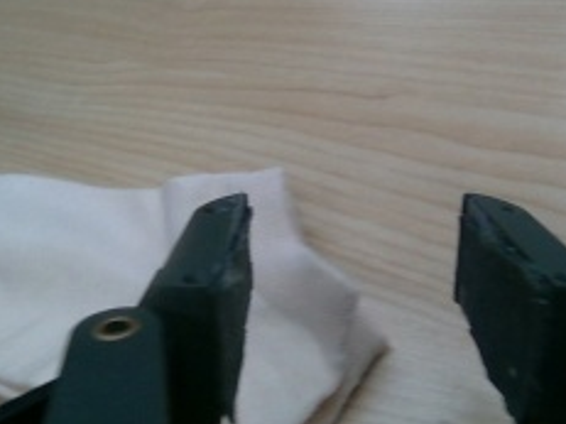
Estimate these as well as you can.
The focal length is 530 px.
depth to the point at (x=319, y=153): 199 mm
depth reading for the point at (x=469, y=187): 169 mm
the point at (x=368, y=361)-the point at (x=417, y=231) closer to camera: The point at (x=368, y=361)
